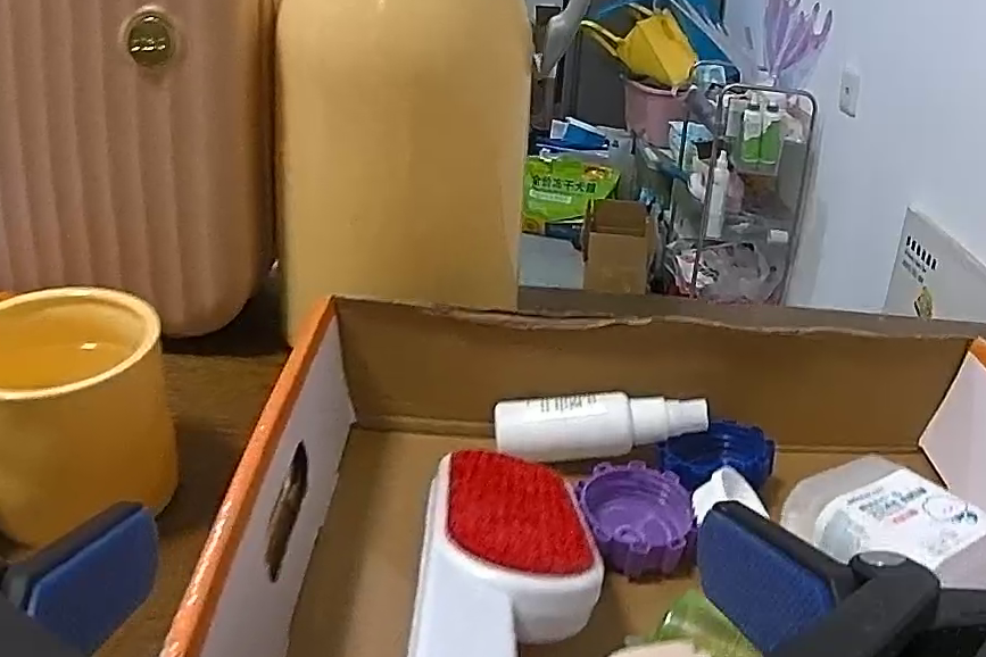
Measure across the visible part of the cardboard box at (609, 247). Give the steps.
True size ≈ 17.6 cm
Edges: (585, 247), (655, 247)
Size in the image = 655 − 585 = 70 px
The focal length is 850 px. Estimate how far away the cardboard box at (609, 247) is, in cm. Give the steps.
Depth = focal length × true size / size in the image = 850 × 17.6 / 70 = 213.7 cm
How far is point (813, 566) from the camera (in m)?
0.104
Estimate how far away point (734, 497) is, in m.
0.315
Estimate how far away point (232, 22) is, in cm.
39.3
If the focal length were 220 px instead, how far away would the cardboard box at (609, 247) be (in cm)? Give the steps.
Depth = focal length × true size / size in the image = 220 × 17.6 / 70 = 55.3 cm
